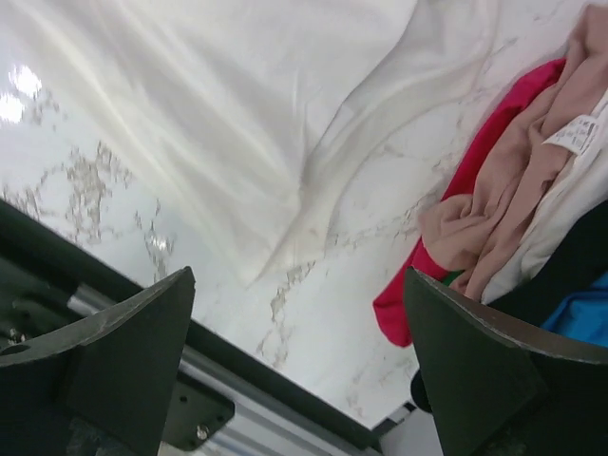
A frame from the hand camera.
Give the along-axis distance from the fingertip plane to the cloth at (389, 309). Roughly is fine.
approximately 7 cm
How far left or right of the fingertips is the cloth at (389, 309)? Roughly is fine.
right by 8 cm
